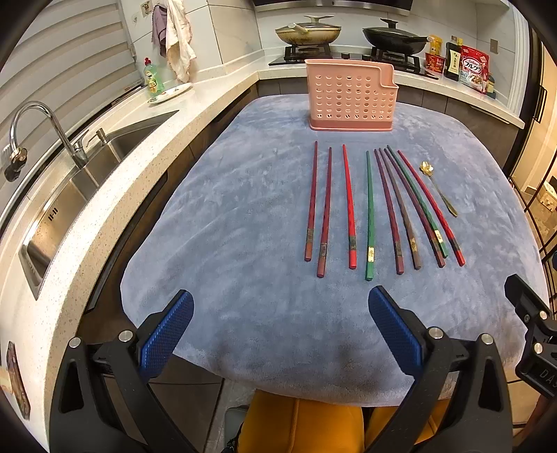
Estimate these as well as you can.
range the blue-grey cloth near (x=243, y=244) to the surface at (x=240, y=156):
192 mm.
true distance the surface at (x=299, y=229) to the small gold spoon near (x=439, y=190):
245 mm.
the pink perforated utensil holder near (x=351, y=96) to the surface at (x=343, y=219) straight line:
257 mm.
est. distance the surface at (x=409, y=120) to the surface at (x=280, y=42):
1092 mm.
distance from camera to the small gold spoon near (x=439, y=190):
274 mm.
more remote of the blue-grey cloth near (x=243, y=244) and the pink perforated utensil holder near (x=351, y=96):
The pink perforated utensil holder.
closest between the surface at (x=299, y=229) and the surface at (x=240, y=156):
The surface at (x=299, y=229).
